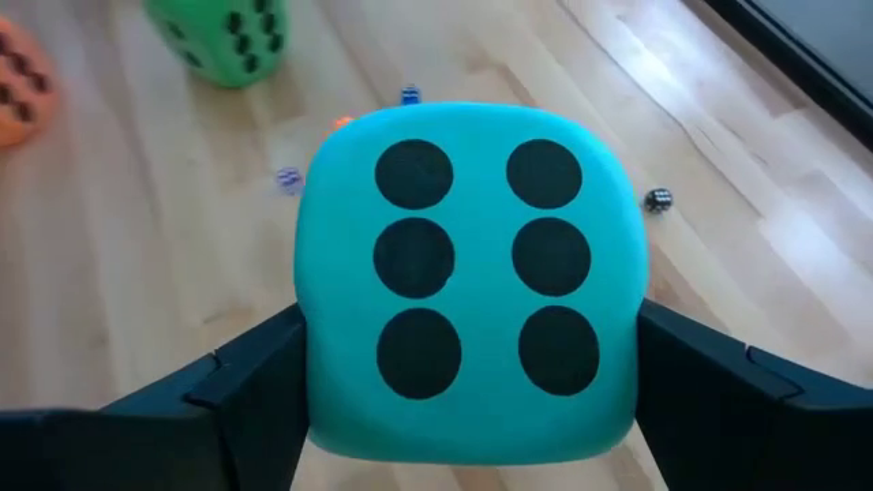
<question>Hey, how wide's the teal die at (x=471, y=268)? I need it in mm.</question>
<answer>~73mm</answer>
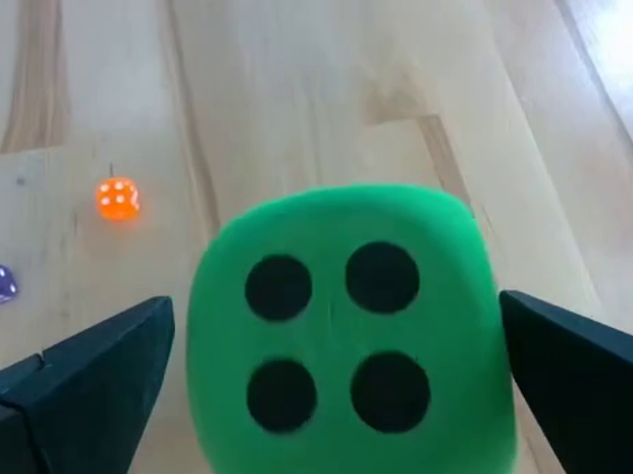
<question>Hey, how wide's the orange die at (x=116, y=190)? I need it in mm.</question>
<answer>~17mm</answer>
